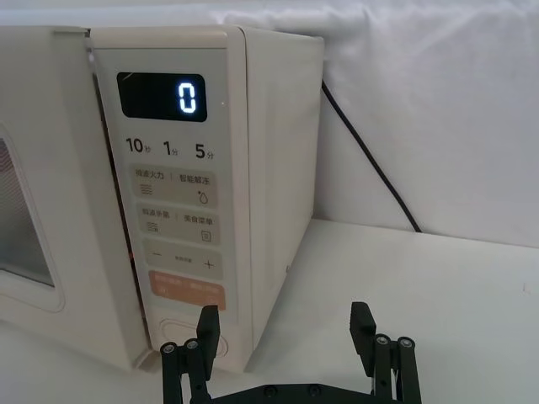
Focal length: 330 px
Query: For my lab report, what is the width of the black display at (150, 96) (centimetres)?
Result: 2.4
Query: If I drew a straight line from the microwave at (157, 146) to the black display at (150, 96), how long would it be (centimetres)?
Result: 2.8
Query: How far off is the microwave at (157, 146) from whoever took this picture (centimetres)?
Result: 19.0
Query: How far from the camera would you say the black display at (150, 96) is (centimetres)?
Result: 17.8
